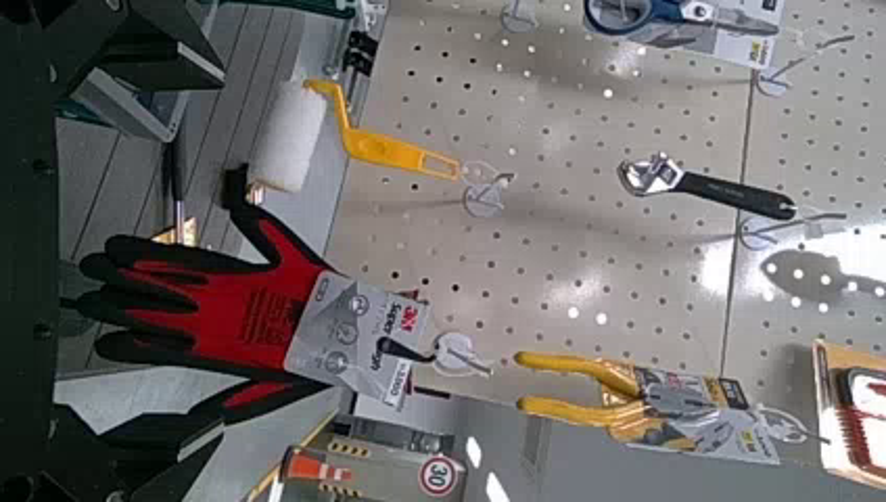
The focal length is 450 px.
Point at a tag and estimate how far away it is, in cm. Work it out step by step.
Location: (356, 314)
Endpoints: (341, 384), (374, 287)
Apparent span = sqrt((374 - 341)**2 + (384 - 287)**2) = 102 px
Real span ~ 7.2 cm
Depth = focal length * real span / apparent span = 450 * 7.2 / 102 = 31.8 cm
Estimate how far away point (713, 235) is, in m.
0.46
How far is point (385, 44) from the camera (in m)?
0.46
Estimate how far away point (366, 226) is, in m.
0.43
